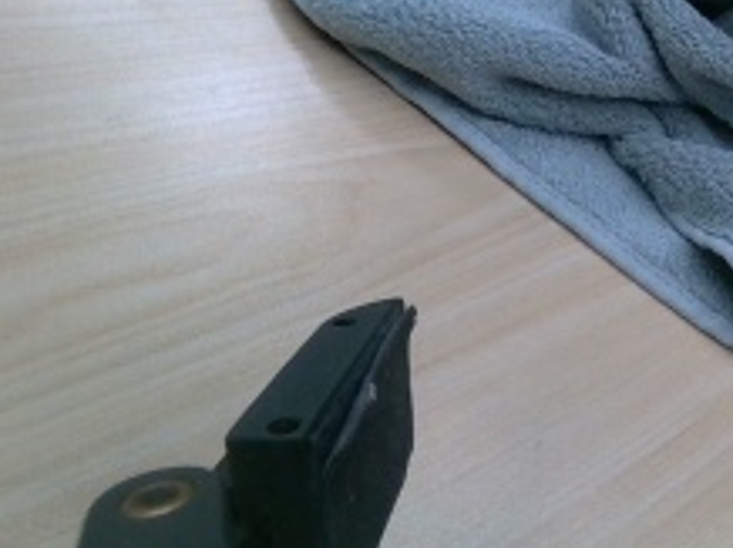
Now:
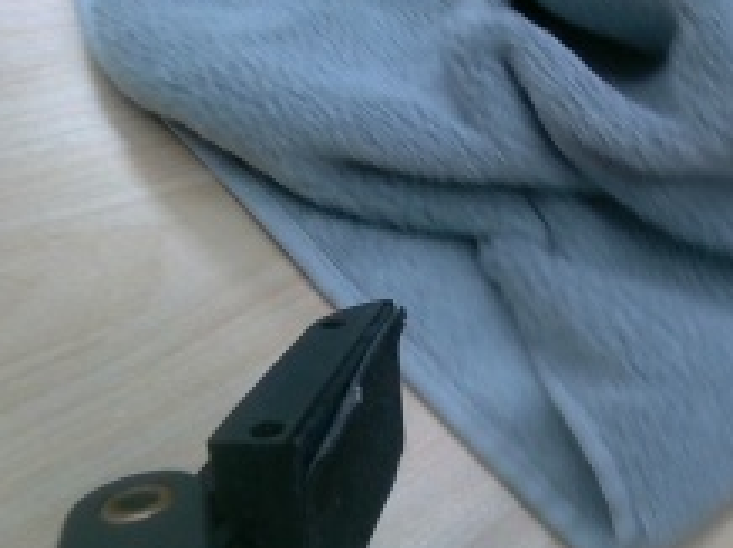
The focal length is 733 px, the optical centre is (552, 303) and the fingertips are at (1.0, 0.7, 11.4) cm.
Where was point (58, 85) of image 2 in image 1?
[259, 37]
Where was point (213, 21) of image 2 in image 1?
out of view
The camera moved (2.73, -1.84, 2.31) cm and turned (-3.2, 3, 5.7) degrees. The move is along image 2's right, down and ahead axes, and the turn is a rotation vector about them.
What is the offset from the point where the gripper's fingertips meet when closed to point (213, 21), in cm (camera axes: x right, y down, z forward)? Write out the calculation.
Same point in image 1: out of view, so can't triangulate
Estimated depth ≈ 21.0 cm
Right of the camera = (x - centre x) * depth / focal length = (213 - 552) * 21.0 / 733 = -9.7 cm
Down from the camera = (y - centre y) * depth / focal length = (21 - 303) * 21.0 / 733 = -8.1 cm
From the fingertips = (right, down, depth) - fingertips = (-9.7, -8.1, 21.0) - (1.0, 0.7, 11.4) = (-10.7, -8.8, 9.6) cm
Would the fingertips close on that exact spot? no
